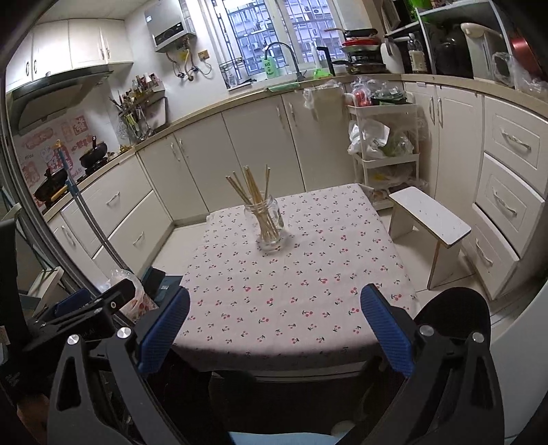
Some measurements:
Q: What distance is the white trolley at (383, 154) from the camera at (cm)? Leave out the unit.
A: 91.5
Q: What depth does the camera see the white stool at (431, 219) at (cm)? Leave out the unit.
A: 63.2
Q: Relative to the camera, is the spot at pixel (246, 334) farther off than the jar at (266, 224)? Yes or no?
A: No
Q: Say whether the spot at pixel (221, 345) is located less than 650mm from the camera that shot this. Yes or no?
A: Yes
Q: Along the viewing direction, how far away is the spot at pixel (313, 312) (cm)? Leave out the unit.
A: 33.7
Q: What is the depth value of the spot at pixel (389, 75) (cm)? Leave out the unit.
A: 82.0
